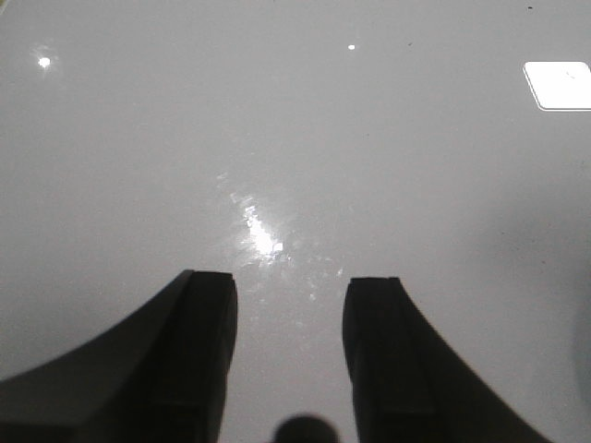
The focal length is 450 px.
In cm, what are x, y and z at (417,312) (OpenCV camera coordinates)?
(2.7, 2.5, 10.0)

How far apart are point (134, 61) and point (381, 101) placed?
26.5cm

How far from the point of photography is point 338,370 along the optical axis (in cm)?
30.1

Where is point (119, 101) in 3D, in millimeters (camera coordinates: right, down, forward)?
(-175, -98, 451)

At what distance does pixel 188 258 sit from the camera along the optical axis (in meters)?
0.350

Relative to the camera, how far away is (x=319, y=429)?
0.281 m

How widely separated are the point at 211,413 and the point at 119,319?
0.269m

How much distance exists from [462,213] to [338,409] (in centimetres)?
18.4

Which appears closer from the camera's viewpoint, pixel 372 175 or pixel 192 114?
pixel 372 175

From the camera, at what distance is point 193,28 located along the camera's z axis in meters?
0.521

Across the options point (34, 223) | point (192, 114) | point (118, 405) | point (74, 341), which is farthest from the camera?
point (192, 114)

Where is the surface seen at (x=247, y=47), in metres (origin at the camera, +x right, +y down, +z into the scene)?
(-0.053, -0.169, 0.500)

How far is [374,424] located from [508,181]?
36.1cm

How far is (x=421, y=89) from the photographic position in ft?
1.509

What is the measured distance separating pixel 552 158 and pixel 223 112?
0.306m

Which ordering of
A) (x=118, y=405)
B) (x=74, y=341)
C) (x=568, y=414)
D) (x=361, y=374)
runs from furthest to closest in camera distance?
(x=74, y=341)
(x=568, y=414)
(x=361, y=374)
(x=118, y=405)

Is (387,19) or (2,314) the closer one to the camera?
(2,314)

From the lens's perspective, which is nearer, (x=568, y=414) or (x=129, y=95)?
(x=568, y=414)

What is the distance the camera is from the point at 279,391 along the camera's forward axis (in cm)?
29.4

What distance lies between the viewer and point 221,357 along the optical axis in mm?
90

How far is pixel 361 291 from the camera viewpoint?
0.107 metres

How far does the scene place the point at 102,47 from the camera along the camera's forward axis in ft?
1.642

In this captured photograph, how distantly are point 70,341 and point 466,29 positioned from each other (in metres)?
0.495
